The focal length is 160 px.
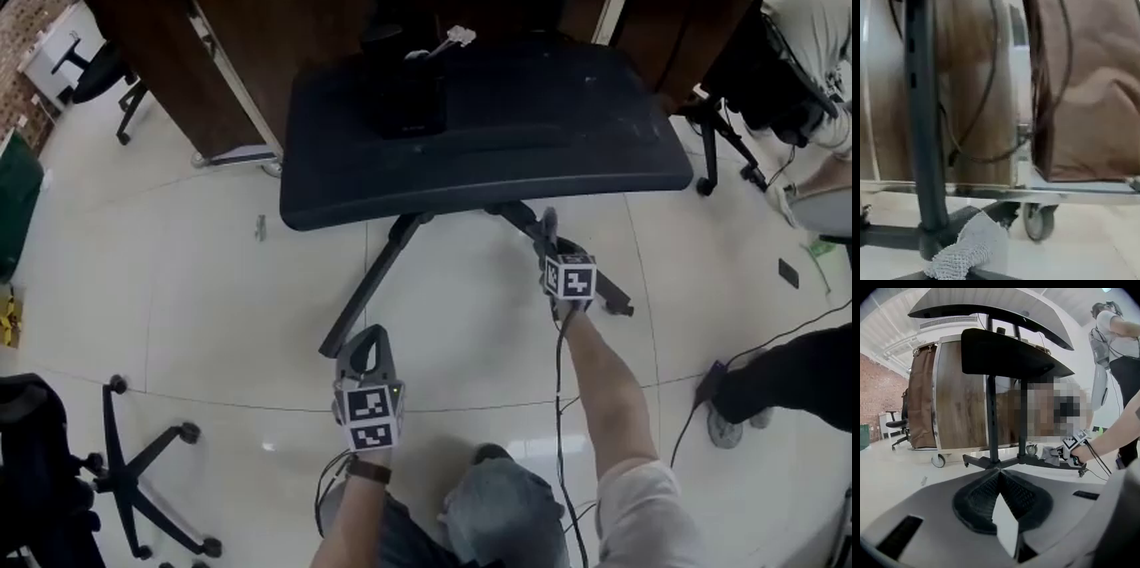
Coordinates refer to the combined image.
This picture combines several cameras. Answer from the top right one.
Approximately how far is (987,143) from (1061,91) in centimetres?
17.6

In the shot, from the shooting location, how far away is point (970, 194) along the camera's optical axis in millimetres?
318

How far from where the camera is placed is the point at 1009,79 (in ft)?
0.990

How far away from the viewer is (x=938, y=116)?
22.6cm

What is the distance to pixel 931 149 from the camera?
22.0 cm

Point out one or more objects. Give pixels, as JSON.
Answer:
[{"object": "grey mesh cloth", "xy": [964, 249]}]

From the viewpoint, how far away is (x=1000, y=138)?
316mm

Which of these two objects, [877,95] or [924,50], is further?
[877,95]

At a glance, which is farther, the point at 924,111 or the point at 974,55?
the point at 974,55

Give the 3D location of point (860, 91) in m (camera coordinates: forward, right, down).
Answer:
(0.335, -0.354, -0.155)

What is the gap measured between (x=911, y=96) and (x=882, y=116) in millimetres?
208

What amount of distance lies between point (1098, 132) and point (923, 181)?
1.134 feet

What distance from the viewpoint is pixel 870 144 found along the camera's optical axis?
34.3cm

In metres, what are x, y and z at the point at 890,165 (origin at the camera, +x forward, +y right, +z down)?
(0.342, -0.274, 0.052)

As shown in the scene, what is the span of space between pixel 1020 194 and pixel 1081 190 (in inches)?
5.18

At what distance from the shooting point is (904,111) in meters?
0.330

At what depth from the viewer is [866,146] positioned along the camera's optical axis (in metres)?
0.344
